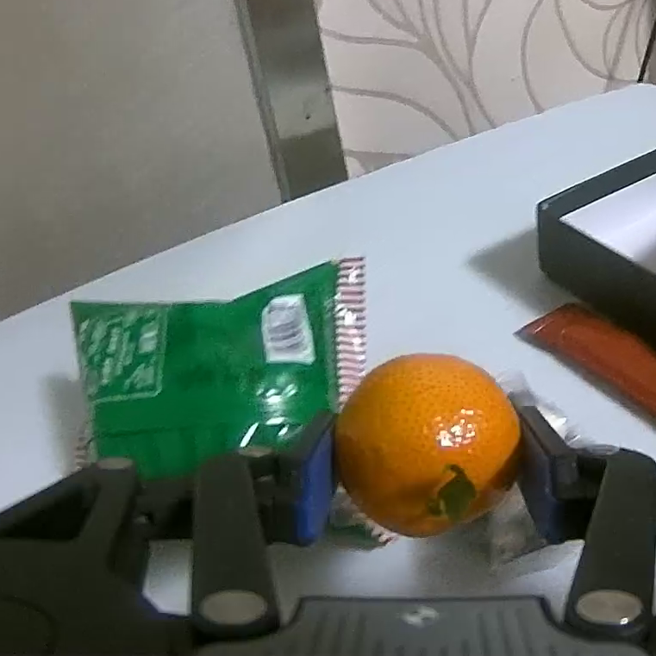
Query: From this photo, how wide is the orange?
Result: About 0.039 m.
Query: the depth at the green packet at (185, 384)?
Result: About 0.208 m.
